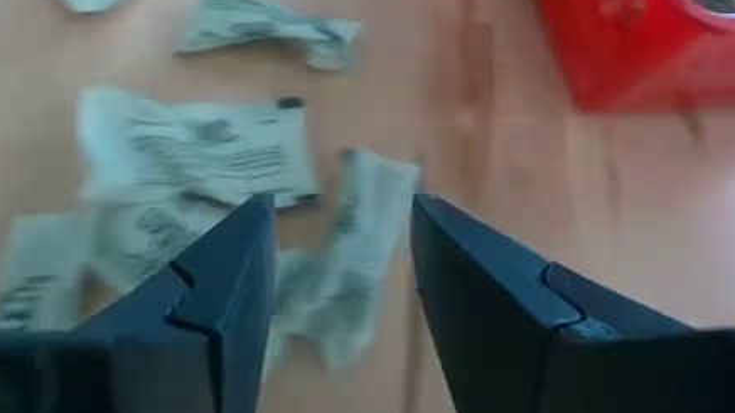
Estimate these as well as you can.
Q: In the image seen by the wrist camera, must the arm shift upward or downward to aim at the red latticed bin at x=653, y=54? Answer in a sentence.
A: It's up.
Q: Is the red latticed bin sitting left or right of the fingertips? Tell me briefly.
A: Looks like right.
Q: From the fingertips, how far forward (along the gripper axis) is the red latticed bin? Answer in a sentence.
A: That'd be 3.0 cm.
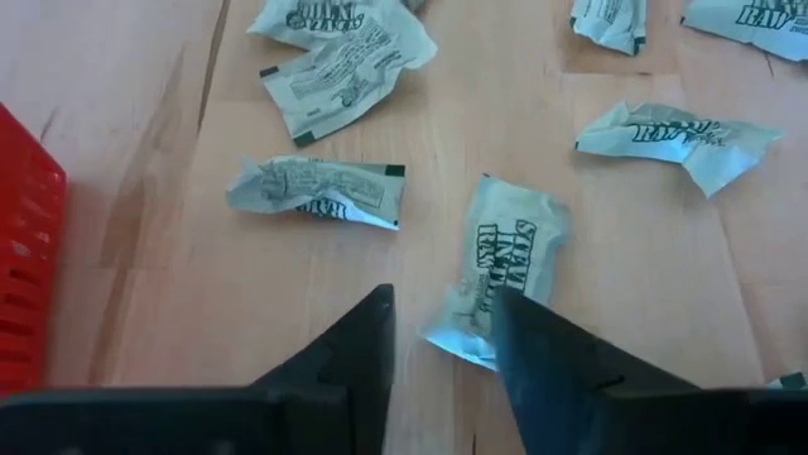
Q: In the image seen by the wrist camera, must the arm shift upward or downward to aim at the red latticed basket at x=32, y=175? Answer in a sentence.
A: It's up.
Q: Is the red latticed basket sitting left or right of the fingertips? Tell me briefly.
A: Looks like left.
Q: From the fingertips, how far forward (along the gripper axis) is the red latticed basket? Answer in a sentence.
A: That'd be 2.1 cm.
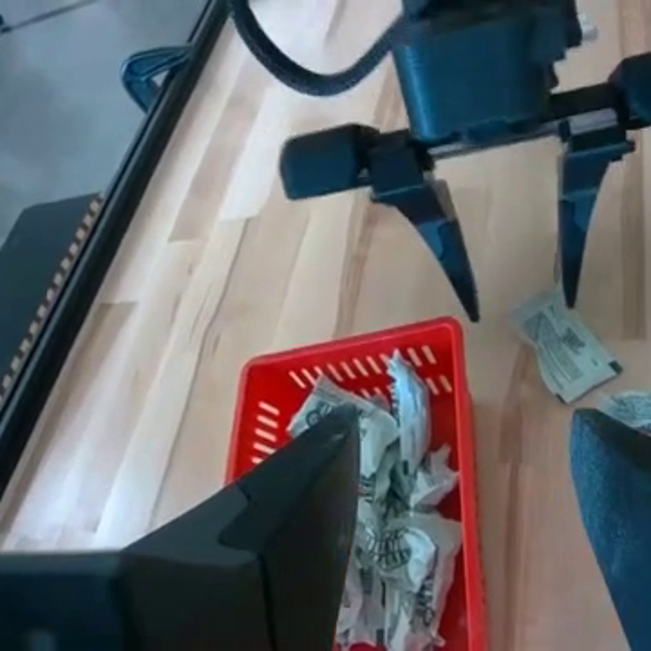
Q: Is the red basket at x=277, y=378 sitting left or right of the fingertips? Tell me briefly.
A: Looks like left.
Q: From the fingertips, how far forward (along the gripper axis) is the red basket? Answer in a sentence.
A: That'd be 16.8 cm.
